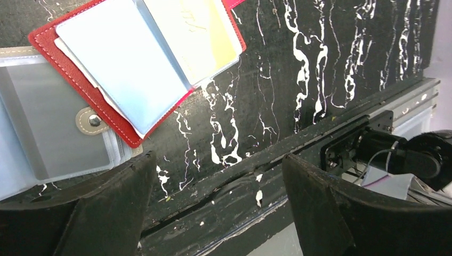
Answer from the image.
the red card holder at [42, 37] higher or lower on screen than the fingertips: Higher.
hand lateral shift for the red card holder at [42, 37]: Left 11.0 cm.
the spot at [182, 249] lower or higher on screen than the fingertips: Lower.
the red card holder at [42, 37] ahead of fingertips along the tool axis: 5.4 cm.
